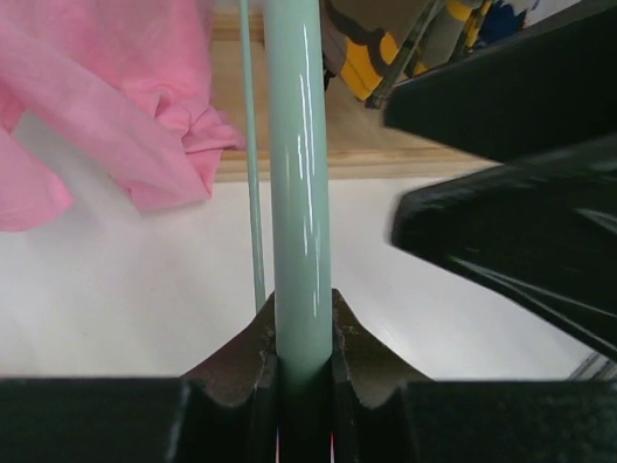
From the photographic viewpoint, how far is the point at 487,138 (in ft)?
0.459

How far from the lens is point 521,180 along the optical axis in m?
0.081

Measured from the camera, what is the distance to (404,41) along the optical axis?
0.361 meters

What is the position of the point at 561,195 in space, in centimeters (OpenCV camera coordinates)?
(4.5, -0.6, 8.1)

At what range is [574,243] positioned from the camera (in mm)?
84

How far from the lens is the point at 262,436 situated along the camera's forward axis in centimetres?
6.6

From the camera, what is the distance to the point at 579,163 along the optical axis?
3.08 inches

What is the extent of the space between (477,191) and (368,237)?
1.541 feet

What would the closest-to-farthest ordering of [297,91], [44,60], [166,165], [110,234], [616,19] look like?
[297,91] < [616,19] < [44,60] < [166,165] < [110,234]

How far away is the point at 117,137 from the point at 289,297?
12.94 inches

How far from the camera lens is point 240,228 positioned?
1.759 feet

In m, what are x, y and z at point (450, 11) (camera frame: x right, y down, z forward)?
(0.107, -0.166, 0.344)

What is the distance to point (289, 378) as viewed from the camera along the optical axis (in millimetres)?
87

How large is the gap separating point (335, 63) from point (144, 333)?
1.109ft

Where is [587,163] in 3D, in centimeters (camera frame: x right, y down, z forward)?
(4.7, -1.2, 7.7)

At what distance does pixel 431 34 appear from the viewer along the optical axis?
1.220 ft

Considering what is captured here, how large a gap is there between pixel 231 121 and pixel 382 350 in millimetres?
516

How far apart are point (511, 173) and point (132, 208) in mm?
505

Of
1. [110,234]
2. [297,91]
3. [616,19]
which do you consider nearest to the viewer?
[297,91]

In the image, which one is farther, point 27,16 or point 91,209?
point 91,209

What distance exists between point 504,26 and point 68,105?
0.367 meters

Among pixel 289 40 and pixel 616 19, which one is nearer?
pixel 289 40

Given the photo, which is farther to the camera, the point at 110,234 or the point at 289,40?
the point at 110,234
